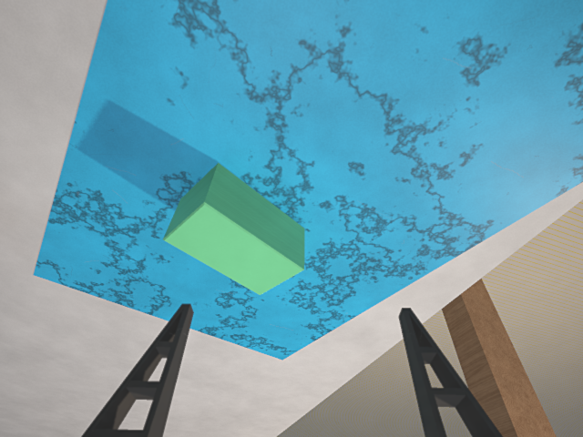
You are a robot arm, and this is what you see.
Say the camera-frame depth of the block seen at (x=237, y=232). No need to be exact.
About 19 cm

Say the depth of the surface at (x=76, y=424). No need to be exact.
About 62 cm

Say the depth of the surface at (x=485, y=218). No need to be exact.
About 23 cm

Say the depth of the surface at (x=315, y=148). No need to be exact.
About 20 cm

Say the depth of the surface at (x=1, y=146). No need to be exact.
About 20 cm

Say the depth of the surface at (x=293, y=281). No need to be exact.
About 29 cm

